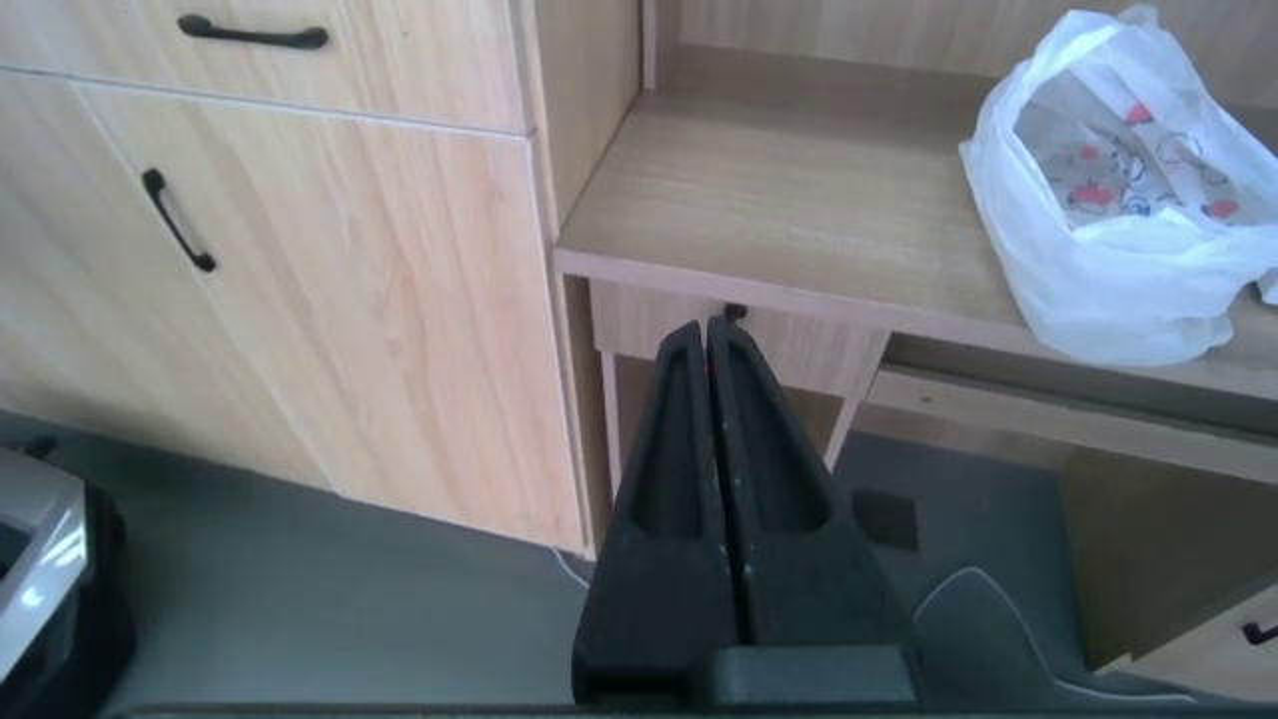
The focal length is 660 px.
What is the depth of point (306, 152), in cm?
51.6
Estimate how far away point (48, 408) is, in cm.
106.2
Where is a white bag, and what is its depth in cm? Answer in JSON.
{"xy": [1125, 180], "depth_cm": 62.4}
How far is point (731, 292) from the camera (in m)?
0.542
